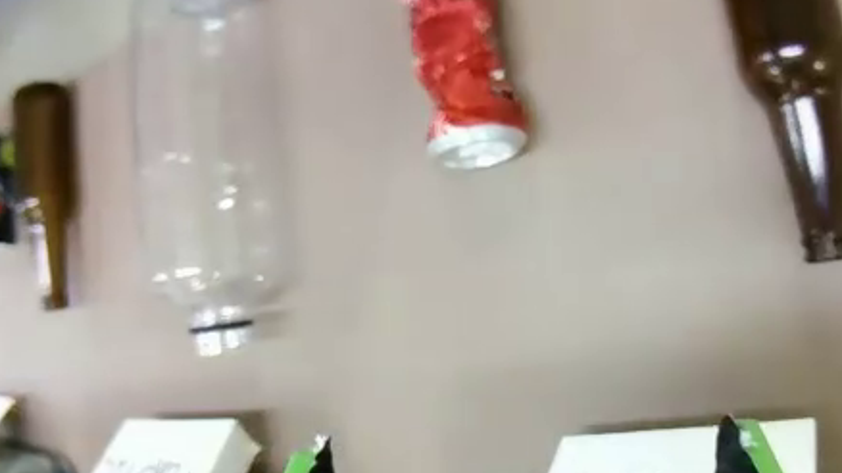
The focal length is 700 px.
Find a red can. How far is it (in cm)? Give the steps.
Position in the image: (456, 41)
Edge pixels: (413, 45), (498, 29)
Apparent size = √((498 − 413)² + (45 − 29)²) = 86 px
Physical size ≈ 4.3 cm
Depth = focal length × physical size ÷ apparent size = 700 × 4.3 ÷ 86 = 35.0 cm
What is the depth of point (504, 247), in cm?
37.5
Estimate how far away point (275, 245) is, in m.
0.421
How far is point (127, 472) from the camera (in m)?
0.422
